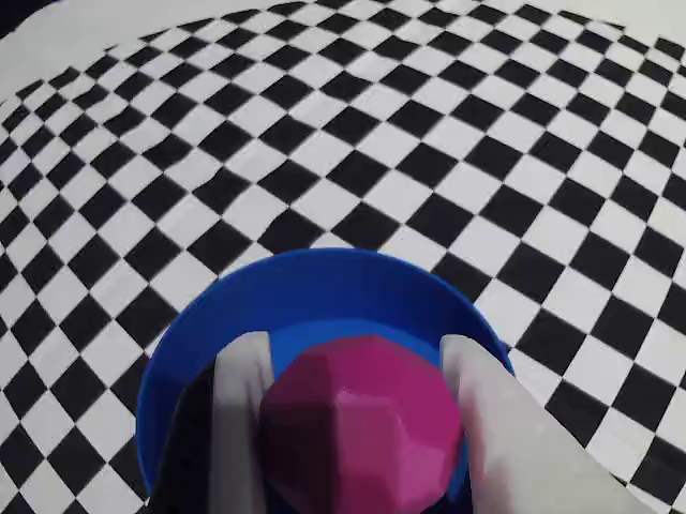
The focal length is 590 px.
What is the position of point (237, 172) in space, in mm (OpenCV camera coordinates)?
(-65, -35, 248)

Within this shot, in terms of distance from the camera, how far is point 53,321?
20.6 cm

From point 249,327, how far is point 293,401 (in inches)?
4.12

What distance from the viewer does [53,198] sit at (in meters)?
0.246

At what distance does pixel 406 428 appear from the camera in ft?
0.273

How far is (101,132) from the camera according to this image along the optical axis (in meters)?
0.272

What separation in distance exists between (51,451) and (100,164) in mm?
146

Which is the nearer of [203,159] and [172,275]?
[172,275]

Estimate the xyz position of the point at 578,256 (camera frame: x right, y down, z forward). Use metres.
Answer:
(0.074, 0.001, 0.217)

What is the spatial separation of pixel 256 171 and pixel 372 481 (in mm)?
189

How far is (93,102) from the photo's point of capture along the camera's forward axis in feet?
0.948

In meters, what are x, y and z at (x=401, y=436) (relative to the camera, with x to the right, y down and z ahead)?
(0.002, 0.027, 0.082)

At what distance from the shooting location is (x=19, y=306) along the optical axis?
211 millimetres

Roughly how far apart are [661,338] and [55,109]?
33.7 cm

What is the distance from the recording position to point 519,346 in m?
0.196

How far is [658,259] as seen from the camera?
214 millimetres

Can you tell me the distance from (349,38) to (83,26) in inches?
8.47

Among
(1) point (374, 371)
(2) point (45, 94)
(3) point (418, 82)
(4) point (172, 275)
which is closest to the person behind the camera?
(1) point (374, 371)

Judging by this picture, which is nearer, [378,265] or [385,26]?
[378,265]

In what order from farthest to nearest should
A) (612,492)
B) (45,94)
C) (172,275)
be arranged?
(45,94)
(172,275)
(612,492)

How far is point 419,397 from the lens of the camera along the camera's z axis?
3.50 inches

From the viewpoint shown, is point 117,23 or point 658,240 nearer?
point 658,240
